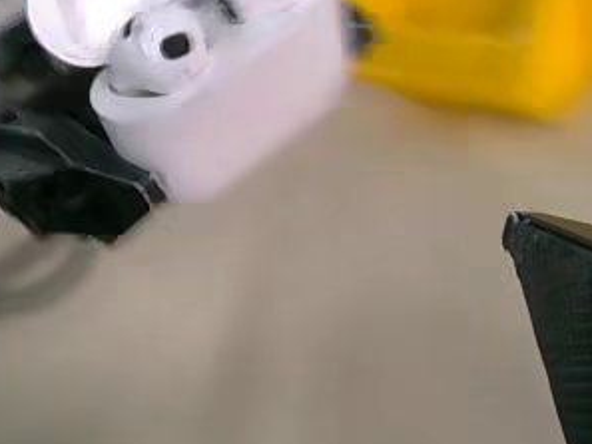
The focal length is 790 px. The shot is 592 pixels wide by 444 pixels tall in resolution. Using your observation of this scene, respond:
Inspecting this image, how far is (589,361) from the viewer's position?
8.7cm

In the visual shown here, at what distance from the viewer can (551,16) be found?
31.0cm

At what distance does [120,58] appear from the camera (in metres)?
0.170

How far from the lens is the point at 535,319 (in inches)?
3.97

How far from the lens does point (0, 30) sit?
201 millimetres

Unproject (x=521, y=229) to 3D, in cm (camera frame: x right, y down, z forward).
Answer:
(2.9, 0.1, 10.6)

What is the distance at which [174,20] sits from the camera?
166mm

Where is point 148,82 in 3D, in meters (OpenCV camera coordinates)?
(-0.031, -0.030, 0.166)

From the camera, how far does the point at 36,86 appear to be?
0.198 meters

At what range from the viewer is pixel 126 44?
0.556ft

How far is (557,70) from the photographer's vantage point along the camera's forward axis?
328 mm
